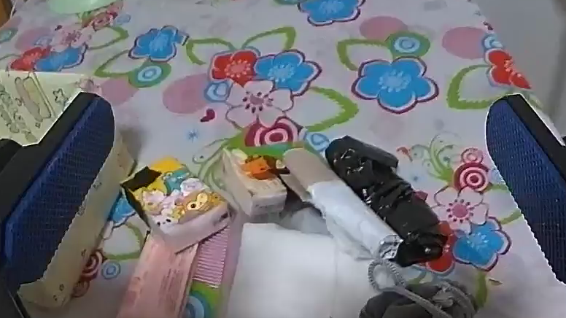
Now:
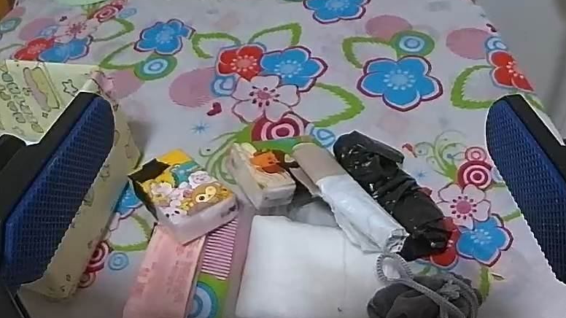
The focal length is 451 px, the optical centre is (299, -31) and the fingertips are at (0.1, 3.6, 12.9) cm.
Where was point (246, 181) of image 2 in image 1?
[236, 188]
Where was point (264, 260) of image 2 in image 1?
[254, 269]
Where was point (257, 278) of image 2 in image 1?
[246, 288]
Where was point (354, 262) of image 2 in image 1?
[345, 269]
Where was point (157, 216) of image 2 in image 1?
[150, 224]
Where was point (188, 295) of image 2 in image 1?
[180, 304]
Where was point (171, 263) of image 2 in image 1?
[163, 272]
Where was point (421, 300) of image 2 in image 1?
[414, 308]
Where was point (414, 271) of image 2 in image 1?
[407, 278]
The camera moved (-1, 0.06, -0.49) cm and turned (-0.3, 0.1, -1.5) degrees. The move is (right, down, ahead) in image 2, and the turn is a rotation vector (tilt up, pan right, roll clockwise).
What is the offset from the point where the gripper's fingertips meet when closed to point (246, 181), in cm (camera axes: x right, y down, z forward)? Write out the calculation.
Same point in image 1: (236, 188)
Lens distortion: too large to triangulate
Estimated depth ≈ 27.6 cm
Right of the camera ≈ -3.5 cm
Down from the camera ≈ 14.1 cm
From the fingertips = (right, down, depth) − fingertips = (-3.5, 14.1, 27.6) − (0.1, 3.6, 12.9) = (-3.6, 10.5, 14.7) cm
Would closing now pinch that exact spot? no
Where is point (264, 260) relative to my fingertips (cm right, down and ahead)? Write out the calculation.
Same point in image 1: (254, 269)
Lens distortion: too large to triangulate
Estimated depth ≈ 21.3 cm
Right of the camera ≈ -1.9 cm
Down from the camera ≈ 16.3 cm
From the fingertips = (right, down, depth) − fingertips = (-1.9, 16.3, 21.3) − (0.1, 3.6, 12.9) = (-2.0, 12.7, 8.4) cm
Would closing now pinch that exact spot? no
